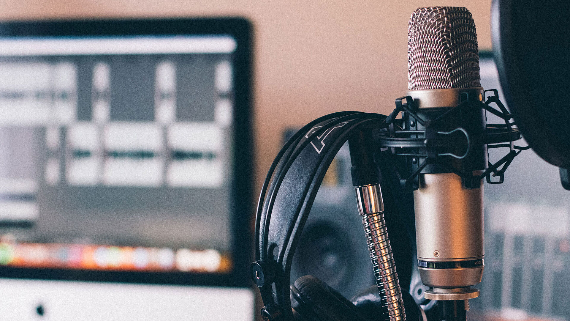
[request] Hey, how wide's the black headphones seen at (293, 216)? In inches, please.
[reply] 5.6 inches
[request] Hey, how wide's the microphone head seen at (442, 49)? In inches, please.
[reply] 2.0 inches
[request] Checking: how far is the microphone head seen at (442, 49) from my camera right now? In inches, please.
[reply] Maybe 16.7 inches.
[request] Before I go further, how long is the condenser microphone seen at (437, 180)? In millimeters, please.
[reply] Best guess, 206 millimeters.
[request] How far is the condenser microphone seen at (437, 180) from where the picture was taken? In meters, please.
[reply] 0.402 meters or so.
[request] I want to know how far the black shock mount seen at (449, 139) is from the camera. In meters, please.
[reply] Roughly 0.388 meters.
